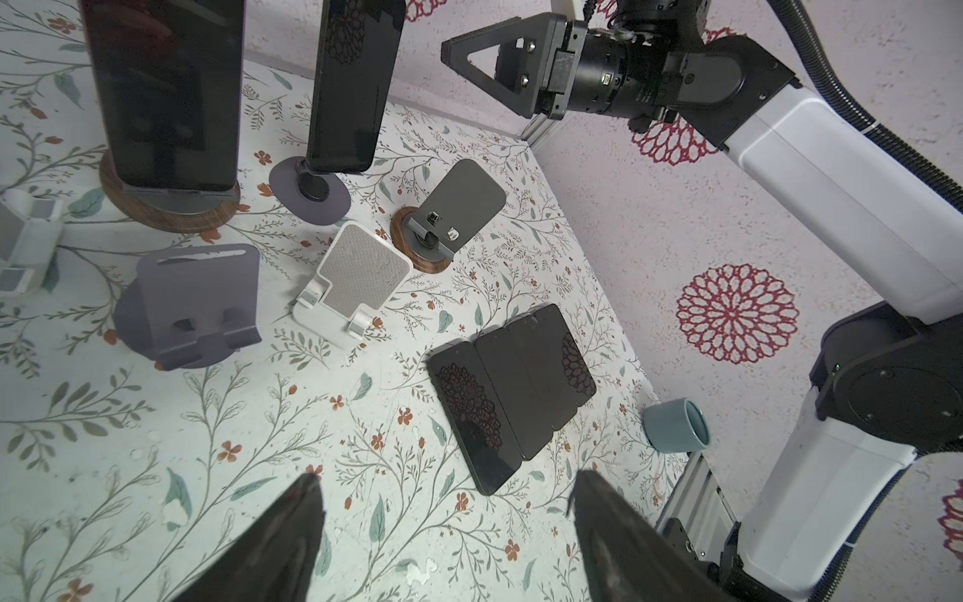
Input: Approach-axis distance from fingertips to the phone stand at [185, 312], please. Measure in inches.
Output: 4.9 inches.
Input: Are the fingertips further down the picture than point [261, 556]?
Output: Nope.
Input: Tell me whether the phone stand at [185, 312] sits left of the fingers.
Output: Yep.
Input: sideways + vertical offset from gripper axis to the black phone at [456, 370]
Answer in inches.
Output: 0.3 inches right; 6.1 inches down.
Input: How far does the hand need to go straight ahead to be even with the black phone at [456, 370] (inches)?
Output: 9.7 inches.
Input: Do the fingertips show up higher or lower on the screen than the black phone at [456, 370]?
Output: Lower.
